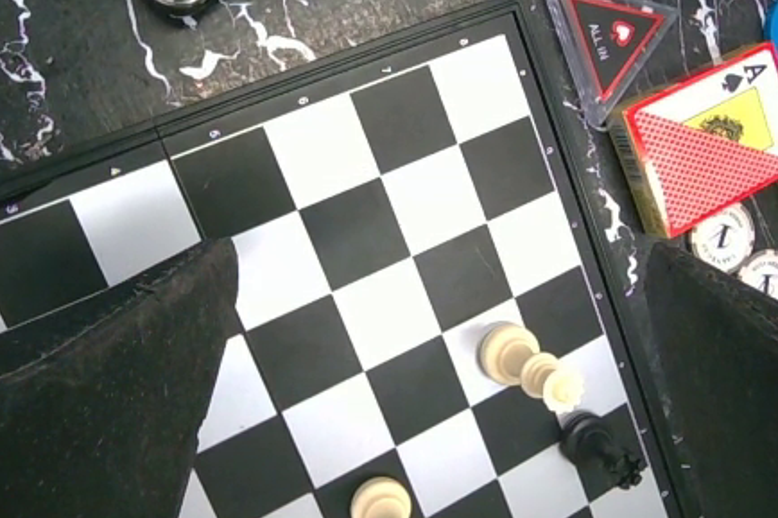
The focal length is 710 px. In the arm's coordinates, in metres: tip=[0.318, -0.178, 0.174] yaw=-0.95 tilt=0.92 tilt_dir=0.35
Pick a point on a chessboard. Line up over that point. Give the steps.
Chessboard: pixel (388, 185)
Spot straight below the gripper: (330, 220)
Offset right in the picture ≈ 0.024 m
Offset up in the picture ≈ 0.013 m
Picture right, in the arm's axes = (cos(yaw), sin(yaw)) = (cos(-0.95), sin(-0.95)) = (0.582, -0.813)
Picture up, in the arm's axes = (-sin(yaw), cos(yaw)) = (0.813, 0.582)
Move = offset right × picture right + offset up × picture up = 0.024 × (0.582, -0.813) + 0.013 × (0.813, 0.582) = (0.025, -0.012) m
New position = tip + move = (0.318, -0.178) + (0.025, -0.012) = (0.343, -0.190) m
Distance to move = √(0.025² + (-0.012)²) = 0.028 m
Already lined up (within 0.02 m)? 0.028 ≥ 0.02, so no
